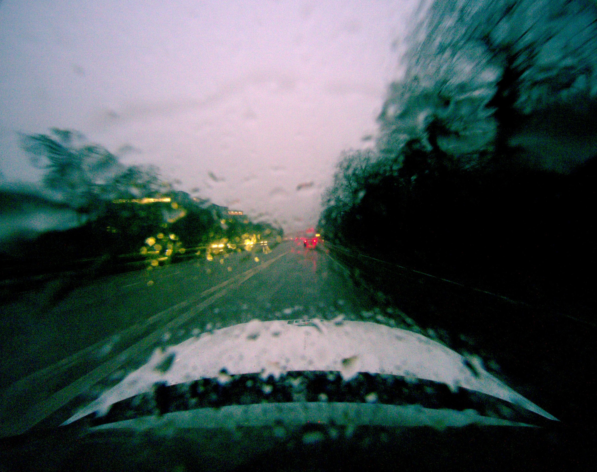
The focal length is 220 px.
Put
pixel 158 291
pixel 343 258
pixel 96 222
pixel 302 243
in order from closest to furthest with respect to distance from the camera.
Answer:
pixel 158 291 < pixel 343 258 < pixel 302 243 < pixel 96 222

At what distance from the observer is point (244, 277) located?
8.61 metres

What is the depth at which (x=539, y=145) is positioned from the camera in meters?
3.32

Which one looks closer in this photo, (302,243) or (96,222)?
(302,243)

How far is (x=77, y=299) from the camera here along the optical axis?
6.28m

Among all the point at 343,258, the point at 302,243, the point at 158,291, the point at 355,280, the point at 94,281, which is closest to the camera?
the point at 158,291

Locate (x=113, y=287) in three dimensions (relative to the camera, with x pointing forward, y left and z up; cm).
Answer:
(792, 671, -183)

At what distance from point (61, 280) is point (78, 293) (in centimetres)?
449

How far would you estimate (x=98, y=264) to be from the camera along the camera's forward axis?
38.0ft

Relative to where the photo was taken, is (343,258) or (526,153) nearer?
(526,153)

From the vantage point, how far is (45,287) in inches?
353

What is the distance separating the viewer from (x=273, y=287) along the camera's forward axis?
7036 millimetres

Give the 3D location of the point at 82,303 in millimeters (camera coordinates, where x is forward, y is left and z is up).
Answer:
(5767, 5677, -1750)

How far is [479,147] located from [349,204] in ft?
141

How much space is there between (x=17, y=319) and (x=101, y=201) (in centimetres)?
3441

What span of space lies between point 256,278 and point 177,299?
3.13 meters

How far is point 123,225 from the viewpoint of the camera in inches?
1719

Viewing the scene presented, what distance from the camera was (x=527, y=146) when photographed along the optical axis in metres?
3.35

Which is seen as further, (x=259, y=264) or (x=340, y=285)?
(x=259, y=264)

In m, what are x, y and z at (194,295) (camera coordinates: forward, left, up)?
(5.92, 2.88, -1.58)

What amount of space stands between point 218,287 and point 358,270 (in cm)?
592

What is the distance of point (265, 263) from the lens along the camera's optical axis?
42.9ft

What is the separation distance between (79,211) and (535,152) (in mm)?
45589
